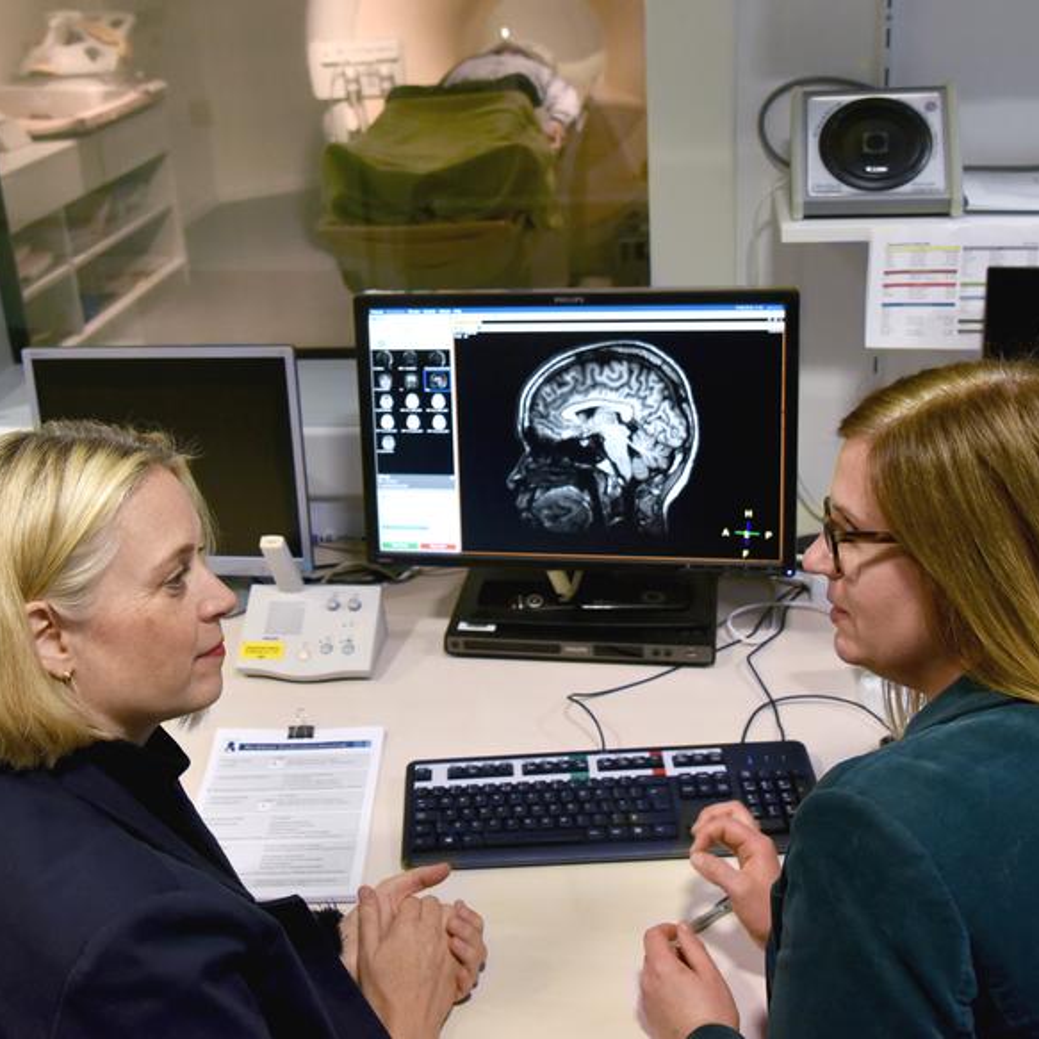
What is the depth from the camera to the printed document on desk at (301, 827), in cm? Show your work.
Edges: (195, 802), (374, 802)
Actual size across the line of sight ≈ 20.6 cm
Apparent size = 374 − 195 = 179 px
Focal length ≈ 1360 px
Depth = focal length × actual size ÷ apparent size = 1360 × 20.6 ÷ 179 = 156.5 cm
